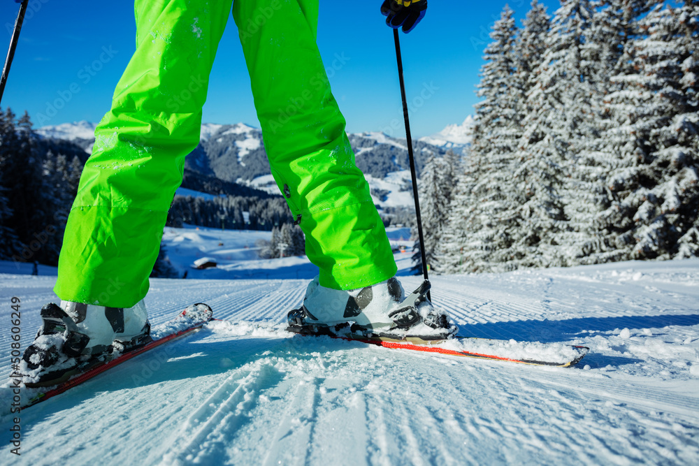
* **the white ski boot at 371,314 aperture needed:** 11 centimetres
* **the white ski boot at 371,314 len:** 31 centimetres
* **farther one between the red-striped ski at 170,335 and the ski at 467,346:** The red-striped ski
